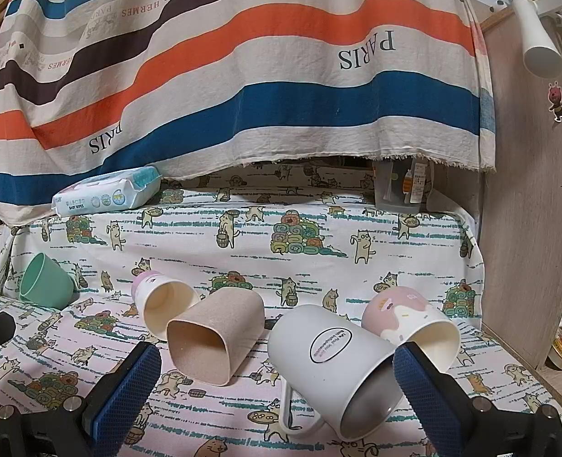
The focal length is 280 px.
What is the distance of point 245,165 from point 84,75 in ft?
1.335

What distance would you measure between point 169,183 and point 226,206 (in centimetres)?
18.3

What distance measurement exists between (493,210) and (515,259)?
0.090 m

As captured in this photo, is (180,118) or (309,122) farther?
(180,118)

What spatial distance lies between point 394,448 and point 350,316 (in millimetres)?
255

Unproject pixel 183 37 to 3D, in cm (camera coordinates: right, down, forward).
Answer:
(-16.3, -33.4, 38.0)

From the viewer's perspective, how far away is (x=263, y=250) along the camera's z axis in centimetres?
39.8

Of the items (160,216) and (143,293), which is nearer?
(143,293)

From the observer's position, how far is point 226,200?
476 mm

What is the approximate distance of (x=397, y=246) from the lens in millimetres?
397

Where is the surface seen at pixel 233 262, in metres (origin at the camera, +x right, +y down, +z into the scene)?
(-0.069, 0.049, 0.404)

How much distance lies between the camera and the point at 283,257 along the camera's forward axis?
1.312ft

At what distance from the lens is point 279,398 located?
0.717ft

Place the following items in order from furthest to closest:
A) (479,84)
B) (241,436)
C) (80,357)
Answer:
1. (479,84)
2. (80,357)
3. (241,436)

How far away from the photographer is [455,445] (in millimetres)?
48

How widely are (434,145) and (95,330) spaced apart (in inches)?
20.33

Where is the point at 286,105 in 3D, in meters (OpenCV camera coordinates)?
(0.008, -0.165, 0.351)

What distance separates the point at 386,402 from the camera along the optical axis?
0.608ft

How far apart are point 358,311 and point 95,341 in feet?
1.252

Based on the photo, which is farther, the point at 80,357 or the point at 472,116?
the point at 472,116

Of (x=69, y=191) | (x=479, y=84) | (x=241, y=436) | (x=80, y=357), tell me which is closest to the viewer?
(x=241, y=436)

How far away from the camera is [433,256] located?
0.396 m

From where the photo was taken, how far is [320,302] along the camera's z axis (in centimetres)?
41.5
